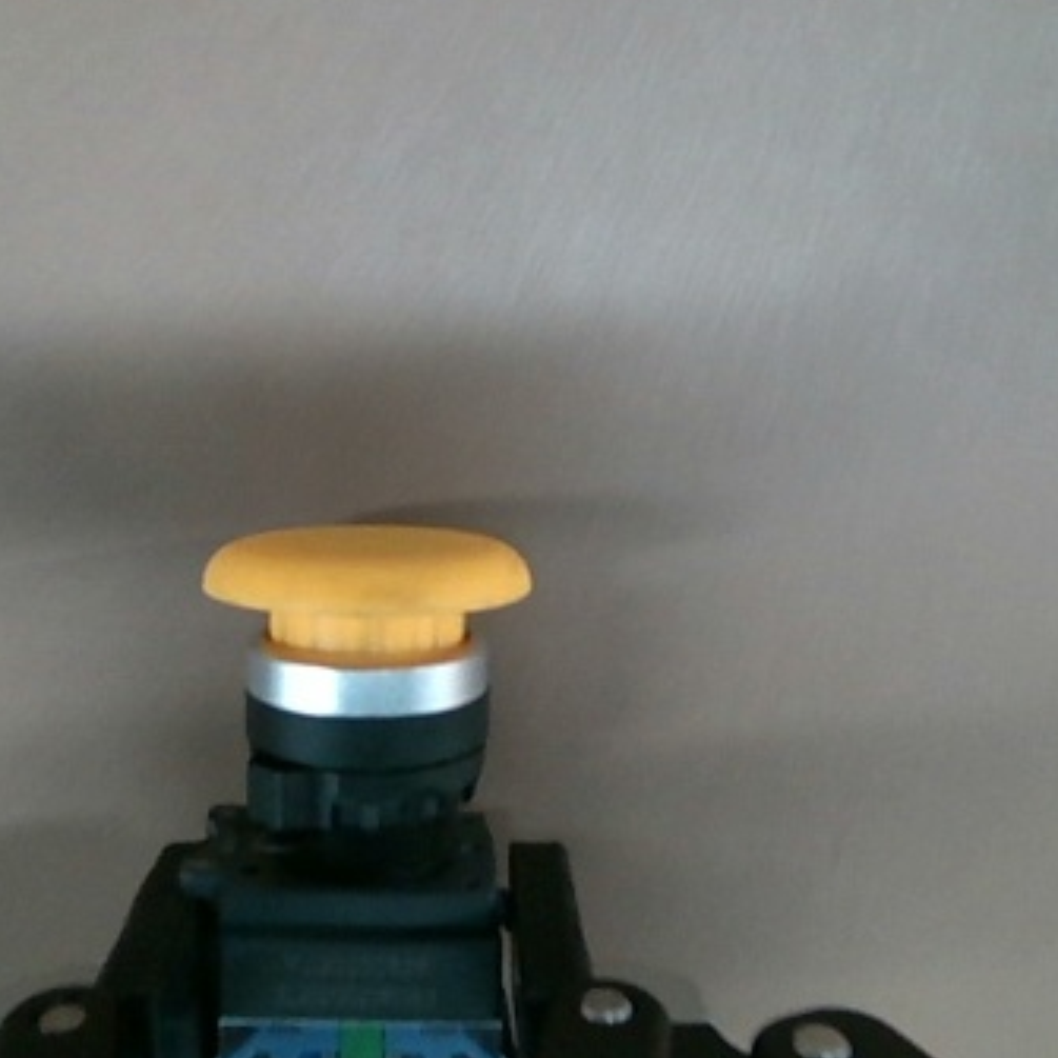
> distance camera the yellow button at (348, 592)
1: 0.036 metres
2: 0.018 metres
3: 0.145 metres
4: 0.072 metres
3: 0.145 metres
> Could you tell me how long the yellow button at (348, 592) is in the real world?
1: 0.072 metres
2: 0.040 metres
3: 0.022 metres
2: 0.040 metres
